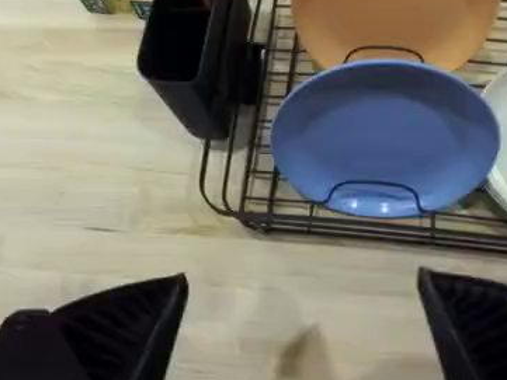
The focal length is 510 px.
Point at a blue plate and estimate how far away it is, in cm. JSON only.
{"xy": [384, 133], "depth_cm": 41.1}
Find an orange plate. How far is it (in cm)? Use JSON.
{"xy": [427, 21], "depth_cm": 46.7}
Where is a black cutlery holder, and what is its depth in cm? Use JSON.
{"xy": [207, 62], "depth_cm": 39.7}
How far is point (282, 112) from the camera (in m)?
0.385
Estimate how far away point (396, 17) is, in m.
0.467
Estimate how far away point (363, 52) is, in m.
0.486
